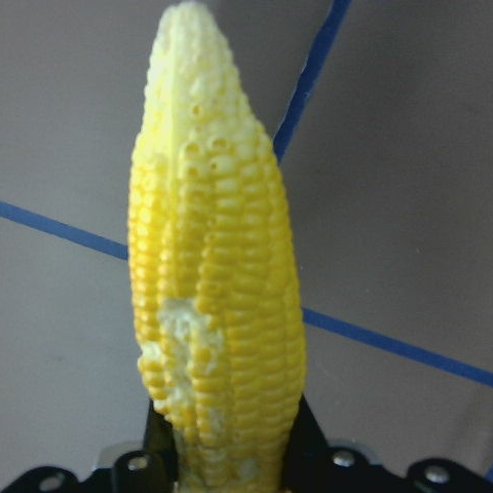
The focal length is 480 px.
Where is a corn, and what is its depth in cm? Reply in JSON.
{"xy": [219, 315], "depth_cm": 11.5}
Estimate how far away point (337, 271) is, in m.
0.309
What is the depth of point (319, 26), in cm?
26.8
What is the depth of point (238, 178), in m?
0.109
